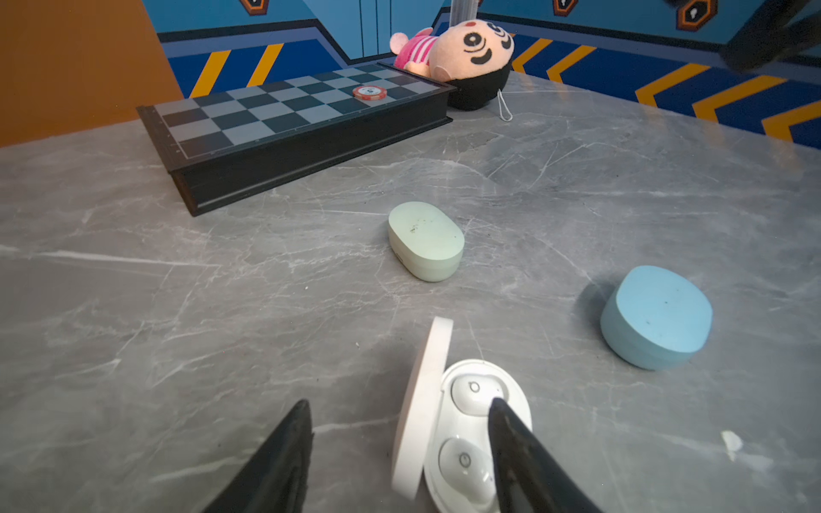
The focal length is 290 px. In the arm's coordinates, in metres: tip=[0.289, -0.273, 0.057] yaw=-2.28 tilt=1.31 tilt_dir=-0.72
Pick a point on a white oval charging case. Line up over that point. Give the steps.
White oval charging case: at (431, 419)
Going straight down, the gripper lands at: (397, 417)
Offset right in the image ≈ 0.011 m
Offset up in the image ≈ -0.002 m
Image right, in the arm's axes = (cos(yaw), sin(yaw)) = (cos(-2.28), sin(-2.28)) = (-0.651, -0.759)
Image up, in the arm's axes = (-sin(yaw), cos(yaw)) = (0.759, -0.651)
Move = offset right × image right + offset up × image up = 0.011 × (-0.651, -0.759) + (-0.002) × (0.759, -0.651) = (-0.009, -0.007) m
New position = tip + move = (0.289, -0.273) + (-0.009, -0.007) = (0.280, -0.280) m
Length of the move = √((-0.009)² + (-0.007)²) = 0.011 m
Already lined up (within 0.02 m)? 0.011 < 0.02, so yes
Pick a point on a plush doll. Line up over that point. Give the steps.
Plush doll: at (466, 57)
Going straight down, the gripper lands at: (397, 417)
Offset right in the image ≈ 0.086 m
Offset up in the image ≈ 0.378 m
Image right, in the arm's axes = (cos(yaw), sin(yaw)) = (cos(-2.28), sin(-2.28)) = (-0.651, -0.759)
Image up, in the arm's axes = (-sin(yaw), cos(yaw)) = (0.759, -0.651)
Move = offset right × image right + offset up × image up = 0.086 × (-0.651, -0.759) + 0.378 × (0.759, -0.651) = (0.231, -0.311) m
New position = tip + move = (0.289, -0.273) + (0.231, -0.311) = (0.520, -0.584) m
Length of the move = √(0.231² + (-0.311)²) = 0.387 m
Already lined up (within 0.02 m)? 0.387 ≥ 0.02, so no
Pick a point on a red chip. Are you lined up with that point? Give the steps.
Red chip: at (366, 91)
Going straight down, the gripper lands at: (397, 417)
Offset right in the image ≈ -0.035 m
Offset up in the image ≈ 0.330 m
Image right, in the arm's axes = (cos(yaw), sin(yaw)) = (cos(-2.28), sin(-2.28)) = (-0.651, -0.759)
Image up, in the arm's axes = (-sin(yaw), cos(yaw)) = (0.759, -0.651)
Move = offset right × image right + offset up × image up = -0.035 × (-0.651, -0.759) + 0.330 × (0.759, -0.651) = (0.273, -0.188) m
New position = tip + move = (0.289, -0.273) + (0.273, -0.188) = (0.562, -0.461) m
Length of the move = √(0.273² + (-0.188)²) = 0.331 m
Lined up (within 0.02 m)? 0.331 ≥ 0.02, so no
